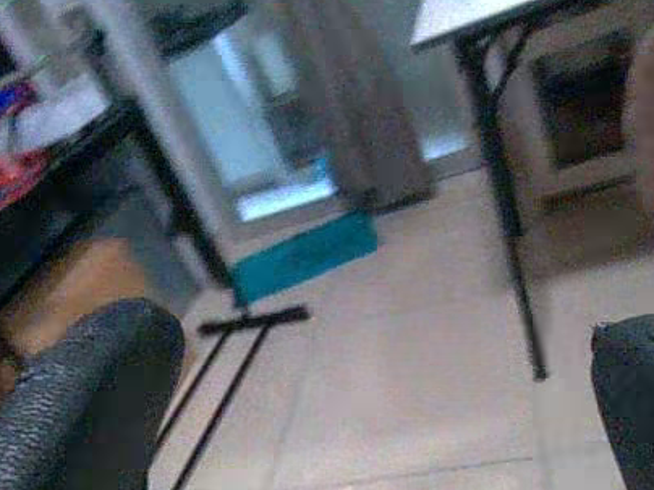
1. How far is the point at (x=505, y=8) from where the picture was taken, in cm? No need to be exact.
92 centimetres
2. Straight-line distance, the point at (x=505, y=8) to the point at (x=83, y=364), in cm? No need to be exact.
95 centimetres
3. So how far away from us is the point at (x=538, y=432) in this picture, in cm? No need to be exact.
113 centimetres
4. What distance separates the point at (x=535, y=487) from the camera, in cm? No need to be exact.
105 centimetres
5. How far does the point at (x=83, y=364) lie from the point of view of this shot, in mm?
73 millimetres
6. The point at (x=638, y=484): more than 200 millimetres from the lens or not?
no
